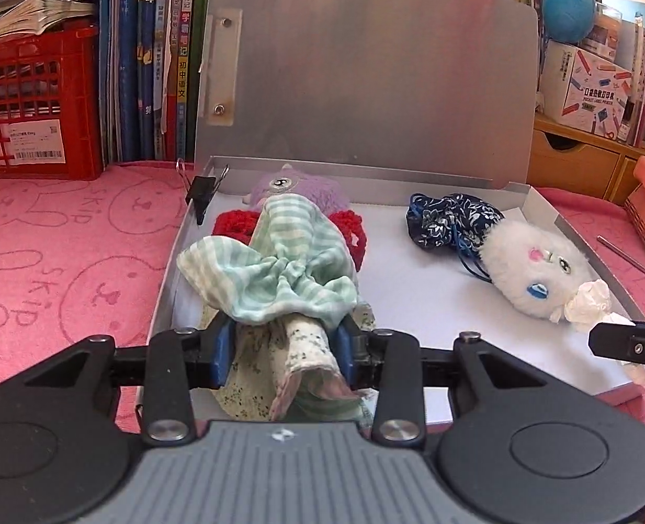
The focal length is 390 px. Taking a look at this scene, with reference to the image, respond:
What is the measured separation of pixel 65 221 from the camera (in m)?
0.243

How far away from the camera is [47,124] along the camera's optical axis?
0.865ft

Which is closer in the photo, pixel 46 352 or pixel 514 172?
pixel 46 352

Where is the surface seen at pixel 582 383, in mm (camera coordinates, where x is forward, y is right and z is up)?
(192, 159, -77)

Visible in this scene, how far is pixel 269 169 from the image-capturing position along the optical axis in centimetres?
29.6

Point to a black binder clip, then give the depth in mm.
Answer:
(201, 196), 235 mm

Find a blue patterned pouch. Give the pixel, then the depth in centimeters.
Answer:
(447, 217), 27.4 centimeters

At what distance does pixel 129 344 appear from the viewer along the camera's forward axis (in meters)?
0.176

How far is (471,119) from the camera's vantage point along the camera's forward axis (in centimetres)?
32.2

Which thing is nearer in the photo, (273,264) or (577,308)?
(273,264)

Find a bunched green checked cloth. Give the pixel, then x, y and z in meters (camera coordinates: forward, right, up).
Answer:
(279, 270), at (0.137, -0.015, -0.003)

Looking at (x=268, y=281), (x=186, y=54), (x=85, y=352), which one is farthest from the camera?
(x=186, y=54)

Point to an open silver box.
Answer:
[442, 302]

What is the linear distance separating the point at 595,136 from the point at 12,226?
606 millimetres

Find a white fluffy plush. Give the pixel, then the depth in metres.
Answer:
(530, 270), 0.217 metres

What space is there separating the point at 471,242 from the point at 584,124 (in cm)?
28.6

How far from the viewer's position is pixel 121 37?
0.825 ft

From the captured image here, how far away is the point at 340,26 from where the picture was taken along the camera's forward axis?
28.2 cm

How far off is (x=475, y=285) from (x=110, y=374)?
9.17 inches

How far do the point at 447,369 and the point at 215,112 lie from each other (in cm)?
26.5

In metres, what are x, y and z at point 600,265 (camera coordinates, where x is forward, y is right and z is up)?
(0.245, 0.215, -0.009)

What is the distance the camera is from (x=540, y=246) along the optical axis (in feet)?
0.735

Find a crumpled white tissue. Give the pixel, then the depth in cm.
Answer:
(591, 302), 20.1 cm
